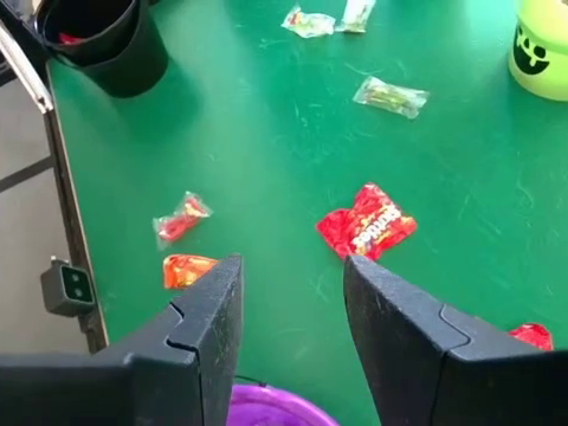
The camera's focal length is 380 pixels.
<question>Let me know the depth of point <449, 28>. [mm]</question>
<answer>486 mm</answer>
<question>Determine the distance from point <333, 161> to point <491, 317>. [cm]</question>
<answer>21.9 cm</answer>
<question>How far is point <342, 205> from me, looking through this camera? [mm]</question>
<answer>419 mm</answer>
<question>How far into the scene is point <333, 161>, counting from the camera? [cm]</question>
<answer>44.2 cm</answer>
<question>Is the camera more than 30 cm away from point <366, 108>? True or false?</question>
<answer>True</answer>
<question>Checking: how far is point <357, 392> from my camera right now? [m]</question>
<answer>0.346 m</answer>
